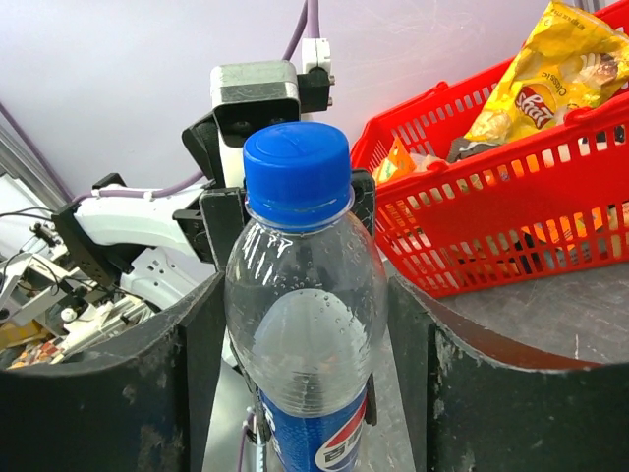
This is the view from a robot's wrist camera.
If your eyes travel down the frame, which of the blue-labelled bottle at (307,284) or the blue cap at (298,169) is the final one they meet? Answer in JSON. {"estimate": "the blue-labelled bottle"}
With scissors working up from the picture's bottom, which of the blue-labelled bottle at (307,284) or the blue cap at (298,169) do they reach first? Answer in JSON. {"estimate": "the blue-labelled bottle"}
